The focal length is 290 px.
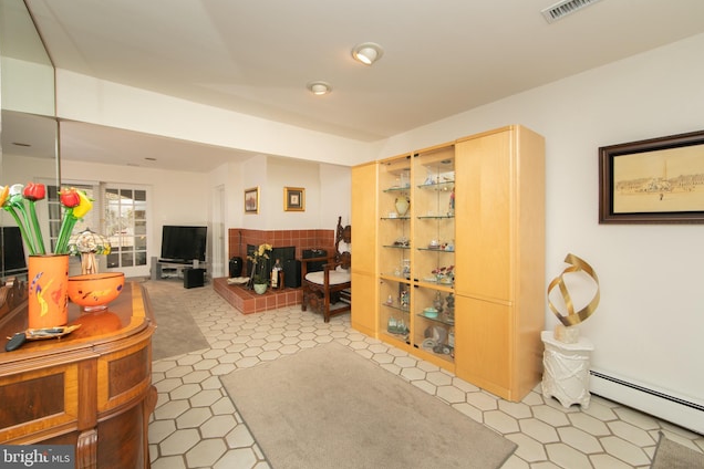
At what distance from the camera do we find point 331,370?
2.49m

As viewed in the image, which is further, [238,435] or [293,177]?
[293,177]

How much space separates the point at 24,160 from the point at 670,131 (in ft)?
12.1

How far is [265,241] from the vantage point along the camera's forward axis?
461 centimetres

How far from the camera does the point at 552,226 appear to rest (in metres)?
2.34

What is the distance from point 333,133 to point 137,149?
3272 mm

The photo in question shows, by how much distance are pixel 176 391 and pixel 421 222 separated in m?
2.45

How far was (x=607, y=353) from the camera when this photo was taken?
2106 mm

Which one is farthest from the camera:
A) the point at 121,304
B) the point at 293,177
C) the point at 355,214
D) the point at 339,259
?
the point at 293,177

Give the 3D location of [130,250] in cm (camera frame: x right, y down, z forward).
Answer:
(-460, 33, 608)

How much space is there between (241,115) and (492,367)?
3.09m

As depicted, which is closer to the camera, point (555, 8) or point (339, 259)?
point (555, 8)

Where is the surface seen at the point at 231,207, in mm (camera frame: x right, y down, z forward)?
(-2240, -504, 5471)

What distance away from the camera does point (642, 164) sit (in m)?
1.92

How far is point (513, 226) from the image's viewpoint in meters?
2.05

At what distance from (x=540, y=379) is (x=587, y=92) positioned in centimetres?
220

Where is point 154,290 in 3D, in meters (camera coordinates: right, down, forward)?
(-3.47, 0.98, 5.15)

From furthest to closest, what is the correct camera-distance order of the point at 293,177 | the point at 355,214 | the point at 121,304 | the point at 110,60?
the point at 293,177 → the point at 355,214 → the point at 110,60 → the point at 121,304

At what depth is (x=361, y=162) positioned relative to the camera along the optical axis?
152 inches

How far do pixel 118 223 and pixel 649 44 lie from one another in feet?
25.6

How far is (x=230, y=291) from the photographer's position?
440cm

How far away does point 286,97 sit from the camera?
8.35ft
